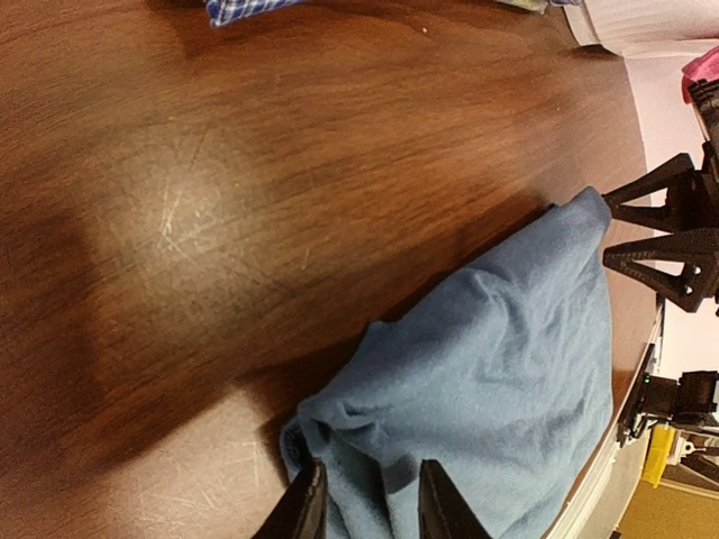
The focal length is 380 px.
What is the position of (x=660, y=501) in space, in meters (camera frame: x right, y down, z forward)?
(2.031, 1.537, 1.780)

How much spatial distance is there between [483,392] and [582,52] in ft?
1.146

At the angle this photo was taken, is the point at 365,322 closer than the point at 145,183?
No

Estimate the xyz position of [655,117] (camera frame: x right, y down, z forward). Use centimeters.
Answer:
(46.2, -26.4, 44.9)

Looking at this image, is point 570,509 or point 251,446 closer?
point 251,446

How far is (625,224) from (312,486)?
43.8 centimetres

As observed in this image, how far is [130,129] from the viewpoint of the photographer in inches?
3.42

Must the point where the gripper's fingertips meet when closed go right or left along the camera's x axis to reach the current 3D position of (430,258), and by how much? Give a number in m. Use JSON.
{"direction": "right", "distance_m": 0.026}

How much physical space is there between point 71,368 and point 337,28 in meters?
0.149

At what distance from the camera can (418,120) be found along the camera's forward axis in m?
0.154

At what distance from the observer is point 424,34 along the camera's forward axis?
15.4 cm

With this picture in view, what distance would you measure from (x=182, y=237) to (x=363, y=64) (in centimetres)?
9.6

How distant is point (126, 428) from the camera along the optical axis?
0.090 meters

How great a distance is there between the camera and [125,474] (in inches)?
3.51

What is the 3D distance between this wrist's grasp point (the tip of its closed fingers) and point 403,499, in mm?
27

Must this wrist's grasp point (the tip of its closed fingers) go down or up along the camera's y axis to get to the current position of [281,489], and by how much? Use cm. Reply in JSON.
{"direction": "down", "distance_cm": 2.4}

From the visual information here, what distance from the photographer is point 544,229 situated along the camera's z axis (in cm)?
18.6

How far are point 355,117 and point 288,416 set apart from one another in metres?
0.112

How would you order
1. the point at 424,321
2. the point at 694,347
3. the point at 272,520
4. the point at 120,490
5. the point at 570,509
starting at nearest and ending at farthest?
the point at 272,520
the point at 120,490
the point at 424,321
the point at 570,509
the point at 694,347

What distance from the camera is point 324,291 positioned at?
13.1cm

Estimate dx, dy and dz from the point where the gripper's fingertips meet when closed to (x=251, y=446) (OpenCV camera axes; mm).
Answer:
(-41, 3, 23)

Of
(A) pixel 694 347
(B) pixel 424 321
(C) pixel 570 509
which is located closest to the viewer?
(B) pixel 424 321

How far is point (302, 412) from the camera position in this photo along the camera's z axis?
11.5 cm

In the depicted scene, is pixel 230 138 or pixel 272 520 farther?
pixel 230 138

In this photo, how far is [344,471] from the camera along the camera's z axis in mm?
114

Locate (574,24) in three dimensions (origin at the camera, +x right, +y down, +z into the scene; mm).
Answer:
(196, -245, 266)

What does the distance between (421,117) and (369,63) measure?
0.034m
